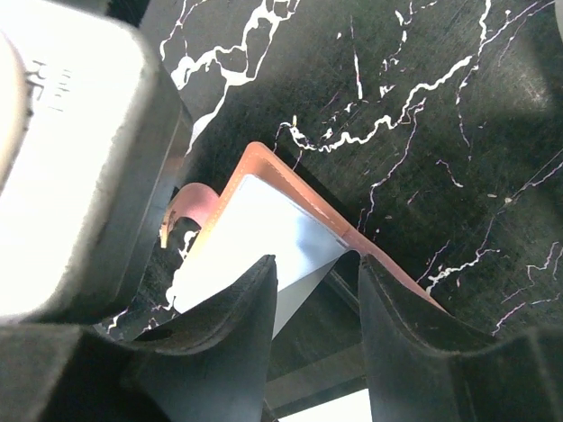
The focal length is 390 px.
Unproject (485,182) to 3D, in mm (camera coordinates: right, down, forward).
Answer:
(73, -10, 133)

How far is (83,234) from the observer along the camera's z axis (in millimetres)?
49

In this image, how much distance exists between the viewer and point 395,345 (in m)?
0.074

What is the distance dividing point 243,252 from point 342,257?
0.169 ft

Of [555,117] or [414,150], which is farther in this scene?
[414,150]

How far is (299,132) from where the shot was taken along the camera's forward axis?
6.77 inches

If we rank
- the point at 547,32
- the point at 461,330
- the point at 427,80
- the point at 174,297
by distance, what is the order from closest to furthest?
the point at 461,330, the point at 547,32, the point at 427,80, the point at 174,297

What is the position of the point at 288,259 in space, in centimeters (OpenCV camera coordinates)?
(0.4, 2.3, 18.2)

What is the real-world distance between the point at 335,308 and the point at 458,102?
0.101 meters

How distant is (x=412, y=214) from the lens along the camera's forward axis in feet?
0.492

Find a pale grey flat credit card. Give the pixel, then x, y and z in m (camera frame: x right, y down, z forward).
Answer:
(297, 294), at (0.008, 0.040, 0.187)

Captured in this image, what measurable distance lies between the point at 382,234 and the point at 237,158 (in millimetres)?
80

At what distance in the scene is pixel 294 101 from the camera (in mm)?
171

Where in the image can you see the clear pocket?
[272,218]

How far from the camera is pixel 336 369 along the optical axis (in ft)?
0.599

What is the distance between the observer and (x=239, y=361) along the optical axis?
0.270 feet

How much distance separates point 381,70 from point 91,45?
121mm

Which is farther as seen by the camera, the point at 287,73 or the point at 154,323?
the point at 154,323

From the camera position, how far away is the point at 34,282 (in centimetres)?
4.7
